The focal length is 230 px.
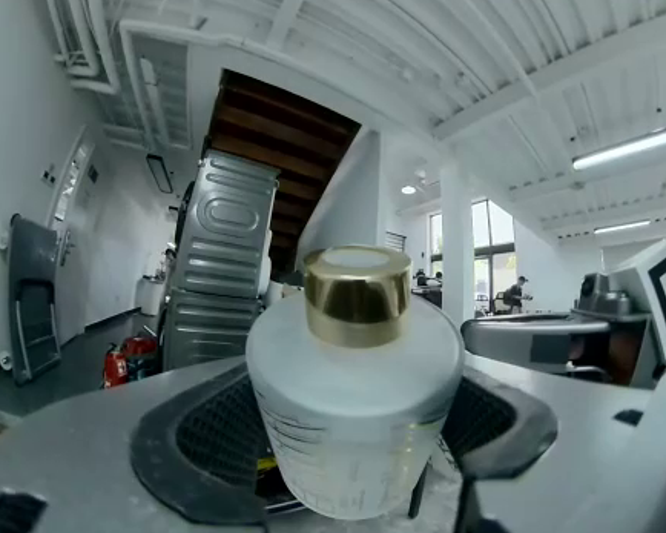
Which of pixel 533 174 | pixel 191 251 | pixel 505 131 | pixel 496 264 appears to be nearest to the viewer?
pixel 191 251

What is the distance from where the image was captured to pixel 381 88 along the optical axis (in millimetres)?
1515

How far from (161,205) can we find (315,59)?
4.469 metres

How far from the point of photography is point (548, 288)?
4.539 m

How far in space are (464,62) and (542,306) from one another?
612.5cm

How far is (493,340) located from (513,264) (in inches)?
293.28

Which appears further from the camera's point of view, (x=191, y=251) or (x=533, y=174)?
(x=533, y=174)

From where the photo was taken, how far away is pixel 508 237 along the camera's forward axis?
5.798m

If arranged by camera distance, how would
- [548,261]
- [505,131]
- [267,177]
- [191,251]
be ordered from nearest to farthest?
[191,251], [267,177], [505,131], [548,261]

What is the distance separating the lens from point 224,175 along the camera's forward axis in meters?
1.243

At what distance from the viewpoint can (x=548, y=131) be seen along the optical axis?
153.4cm

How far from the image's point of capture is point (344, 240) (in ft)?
6.893

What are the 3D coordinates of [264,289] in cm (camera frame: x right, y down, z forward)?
(-41.3, 14.2, 138.0)

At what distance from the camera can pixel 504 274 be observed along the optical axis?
585.8 centimetres

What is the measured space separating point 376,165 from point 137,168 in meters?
3.400

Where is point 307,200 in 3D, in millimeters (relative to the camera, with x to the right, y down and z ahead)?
(-286, -734, 2506)

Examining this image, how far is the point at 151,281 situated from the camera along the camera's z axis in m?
4.399

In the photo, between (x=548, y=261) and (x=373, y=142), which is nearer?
(x=373, y=142)

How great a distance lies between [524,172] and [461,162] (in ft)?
4.008

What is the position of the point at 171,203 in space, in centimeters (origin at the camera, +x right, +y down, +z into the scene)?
(-321.6, -118.8, 398.3)

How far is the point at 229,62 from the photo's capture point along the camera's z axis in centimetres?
115.4

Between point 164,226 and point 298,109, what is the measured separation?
419.1 cm

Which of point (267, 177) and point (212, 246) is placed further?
point (267, 177)
